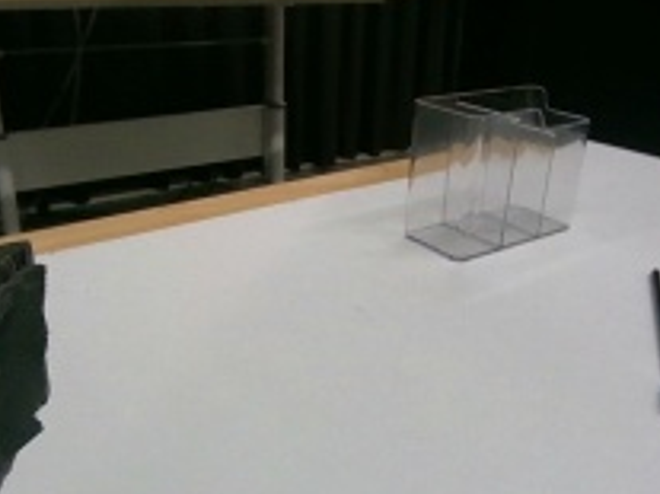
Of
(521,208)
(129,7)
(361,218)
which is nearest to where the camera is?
(521,208)

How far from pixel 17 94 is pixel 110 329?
1.801 metres

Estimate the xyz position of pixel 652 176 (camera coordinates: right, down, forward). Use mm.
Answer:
(316, -69, 688)

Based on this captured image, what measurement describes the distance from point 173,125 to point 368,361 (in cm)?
161.7

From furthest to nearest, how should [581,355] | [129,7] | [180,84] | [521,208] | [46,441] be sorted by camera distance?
[180,84]
[129,7]
[521,208]
[581,355]
[46,441]

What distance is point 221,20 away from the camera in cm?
216.9

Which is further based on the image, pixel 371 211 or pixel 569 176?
pixel 371 211

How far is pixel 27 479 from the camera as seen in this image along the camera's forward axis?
0.885 feet

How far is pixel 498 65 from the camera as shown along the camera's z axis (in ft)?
3.881

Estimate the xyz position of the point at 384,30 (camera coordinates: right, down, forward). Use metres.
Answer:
(0.198, -0.802, 2.566)

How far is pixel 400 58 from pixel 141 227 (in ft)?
7.365

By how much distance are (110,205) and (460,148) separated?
196.9 centimetres

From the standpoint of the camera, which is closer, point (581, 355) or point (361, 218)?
point (581, 355)

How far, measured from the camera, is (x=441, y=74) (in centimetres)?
277.5

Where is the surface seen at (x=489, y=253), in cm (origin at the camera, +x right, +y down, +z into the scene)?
(11.3, 0.4, 49.6)

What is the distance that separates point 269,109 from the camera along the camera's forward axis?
197.4cm

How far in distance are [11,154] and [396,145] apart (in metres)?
1.553

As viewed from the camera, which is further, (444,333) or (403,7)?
(403,7)

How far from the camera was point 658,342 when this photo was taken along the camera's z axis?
390mm

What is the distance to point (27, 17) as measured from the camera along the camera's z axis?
186.7 centimetres

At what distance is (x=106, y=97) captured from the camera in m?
2.050

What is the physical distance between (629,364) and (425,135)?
20.2 cm

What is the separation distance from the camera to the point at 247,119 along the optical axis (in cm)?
198.4
